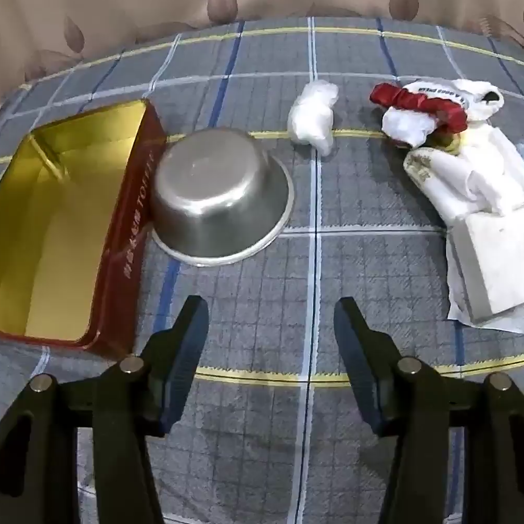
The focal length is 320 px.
Where should a robot be, left or right of the white foam block at pixel <505, 253>, to push it away from the side edge of the picture it's nearest?
right

Which way should the white foam block at pixel <505, 253> be pushed to move it toward the nearest side edge of the photo, left or right?
right

